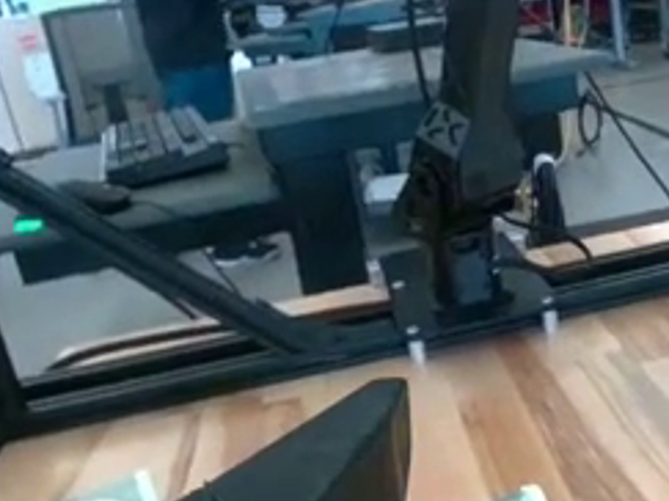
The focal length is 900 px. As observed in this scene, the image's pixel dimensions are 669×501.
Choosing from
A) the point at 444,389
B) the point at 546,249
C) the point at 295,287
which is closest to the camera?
the point at 444,389

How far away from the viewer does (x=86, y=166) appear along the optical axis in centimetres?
129.6

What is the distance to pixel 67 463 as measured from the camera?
26.16 inches

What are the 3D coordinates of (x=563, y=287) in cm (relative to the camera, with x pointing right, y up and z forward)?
(19.1, -3.1, 72.4)

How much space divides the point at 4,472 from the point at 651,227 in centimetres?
58.7

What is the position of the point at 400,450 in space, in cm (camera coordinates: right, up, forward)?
(0.7, -2.2, 9.7)

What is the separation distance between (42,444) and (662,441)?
1.471 ft

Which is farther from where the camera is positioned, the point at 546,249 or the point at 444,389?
the point at 546,249

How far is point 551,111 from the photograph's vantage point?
3.518 feet

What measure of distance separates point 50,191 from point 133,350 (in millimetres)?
183

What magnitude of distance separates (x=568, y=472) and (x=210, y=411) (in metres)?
0.294

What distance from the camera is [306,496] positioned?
0.242ft

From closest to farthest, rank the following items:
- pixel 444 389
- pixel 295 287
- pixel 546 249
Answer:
pixel 444 389, pixel 546 249, pixel 295 287

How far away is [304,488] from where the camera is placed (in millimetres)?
75

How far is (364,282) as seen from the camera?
1.133 metres

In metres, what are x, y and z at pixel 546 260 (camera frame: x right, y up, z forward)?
(0.197, -0.009, 0.807)

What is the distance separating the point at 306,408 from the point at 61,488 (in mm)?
165

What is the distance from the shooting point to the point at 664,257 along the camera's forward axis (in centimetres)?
75.3

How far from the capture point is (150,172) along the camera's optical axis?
1198mm

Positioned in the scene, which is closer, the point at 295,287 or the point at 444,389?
the point at 444,389

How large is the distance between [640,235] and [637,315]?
177 mm

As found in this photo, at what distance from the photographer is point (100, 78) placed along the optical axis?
13.354 feet
